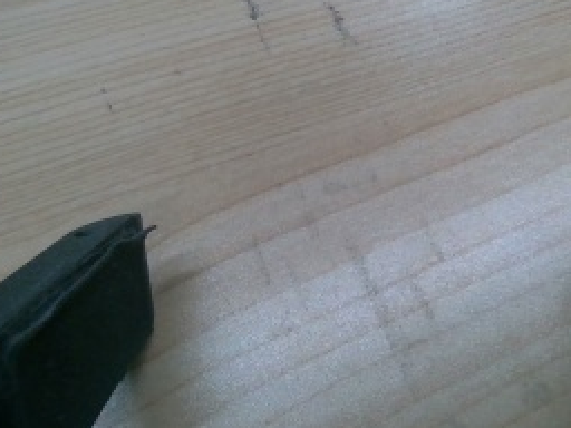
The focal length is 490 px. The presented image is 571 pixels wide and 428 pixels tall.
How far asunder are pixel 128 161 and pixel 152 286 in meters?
0.032

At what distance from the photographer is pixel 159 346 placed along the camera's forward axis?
3.90 inches

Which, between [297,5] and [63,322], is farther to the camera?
[297,5]

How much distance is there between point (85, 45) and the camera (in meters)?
0.135

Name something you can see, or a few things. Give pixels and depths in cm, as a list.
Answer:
- bare wooden table [306, 103]: 12.1 cm

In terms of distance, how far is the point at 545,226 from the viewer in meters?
0.102

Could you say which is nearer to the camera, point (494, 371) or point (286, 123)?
point (494, 371)

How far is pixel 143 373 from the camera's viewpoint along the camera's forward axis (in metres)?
0.097

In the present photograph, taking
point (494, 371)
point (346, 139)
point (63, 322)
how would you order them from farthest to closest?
point (346, 139)
point (494, 371)
point (63, 322)

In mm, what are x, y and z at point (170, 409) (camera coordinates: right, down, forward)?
(-21, 37, 94)

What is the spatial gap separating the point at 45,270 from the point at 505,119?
0.102 meters

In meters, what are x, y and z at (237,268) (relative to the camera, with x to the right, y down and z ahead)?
(-0.010, 0.012, 0.104)

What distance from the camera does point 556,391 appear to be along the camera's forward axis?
0.290 feet

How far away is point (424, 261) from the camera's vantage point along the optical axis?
10.1 cm

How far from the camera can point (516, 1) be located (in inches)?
5.11

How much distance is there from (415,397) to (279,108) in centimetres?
7.3

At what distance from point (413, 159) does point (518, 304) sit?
39 mm

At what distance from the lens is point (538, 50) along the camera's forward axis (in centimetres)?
12.2
